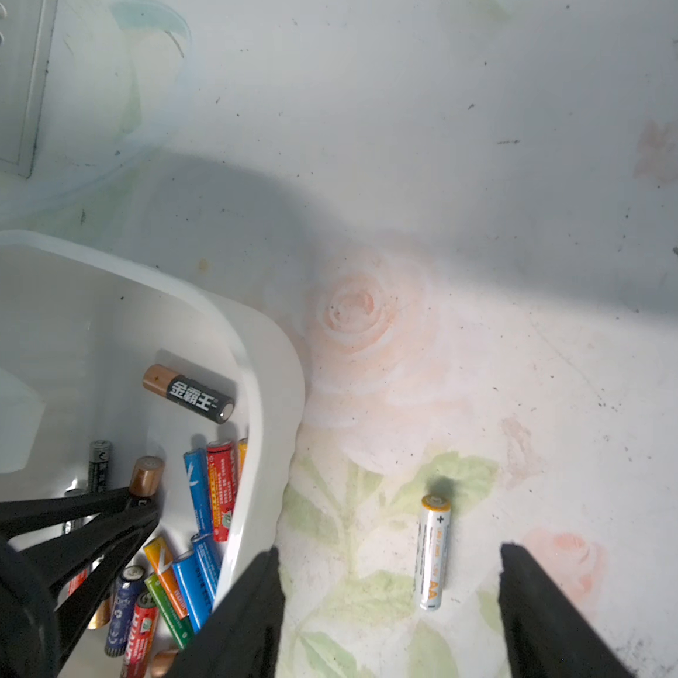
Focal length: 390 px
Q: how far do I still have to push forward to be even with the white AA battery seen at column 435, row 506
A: 71 mm
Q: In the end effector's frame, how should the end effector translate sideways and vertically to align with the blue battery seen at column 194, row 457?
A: 102 mm to the left; 64 mm down
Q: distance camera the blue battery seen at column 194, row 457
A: 217 mm
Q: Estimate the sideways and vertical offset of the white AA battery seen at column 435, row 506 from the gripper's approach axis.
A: 26 mm to the right; 62 mm down
